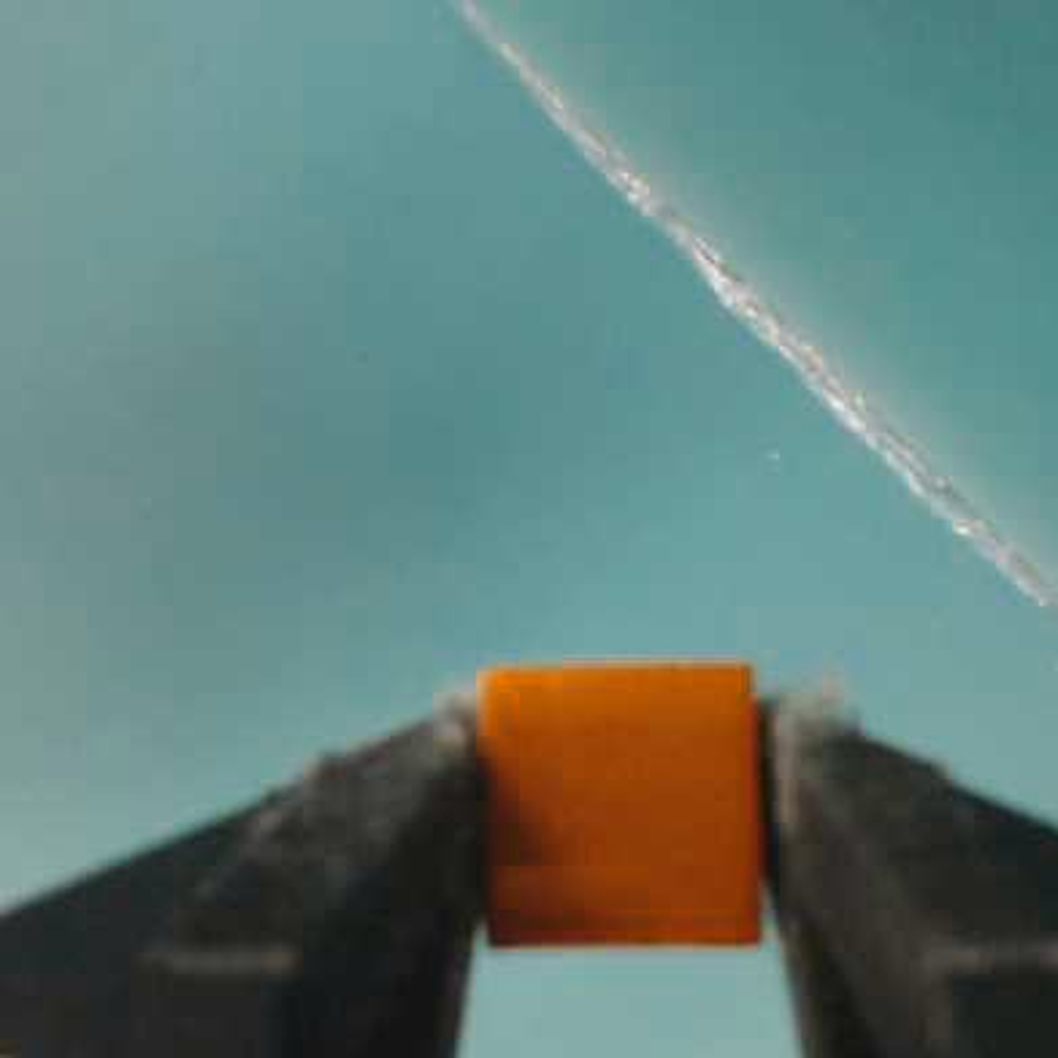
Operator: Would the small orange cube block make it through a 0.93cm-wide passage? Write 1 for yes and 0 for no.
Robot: 0
